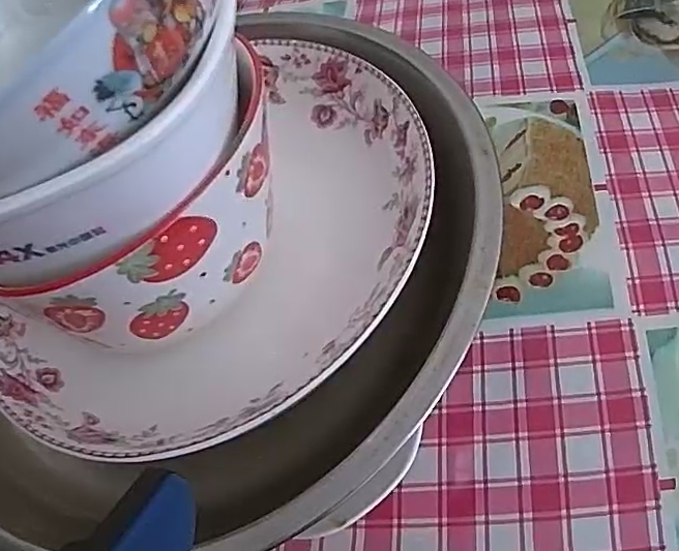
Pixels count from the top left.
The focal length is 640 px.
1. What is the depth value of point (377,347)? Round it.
7 in.
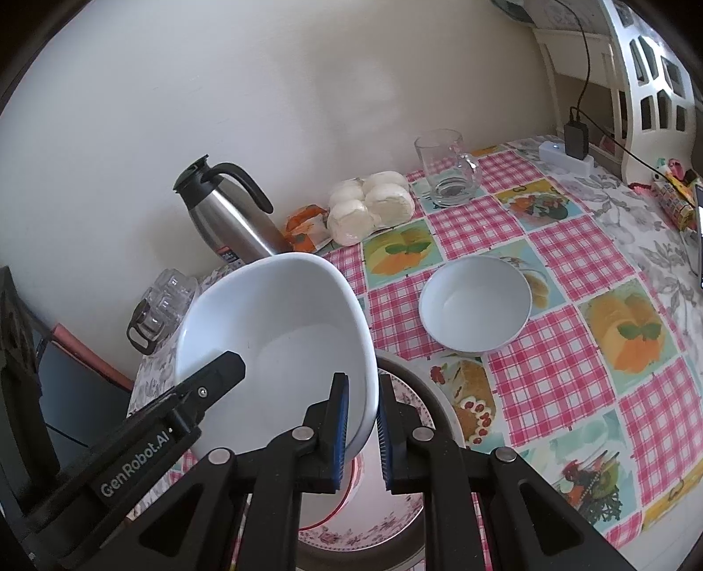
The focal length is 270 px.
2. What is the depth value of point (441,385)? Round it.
10 in.
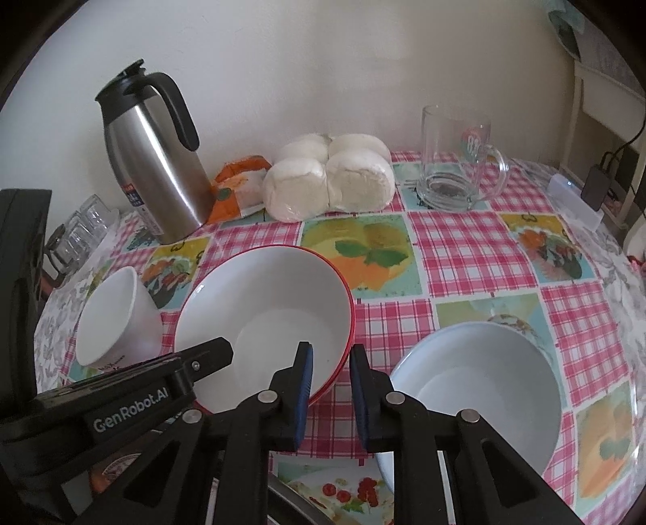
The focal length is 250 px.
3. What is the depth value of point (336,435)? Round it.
6 in.
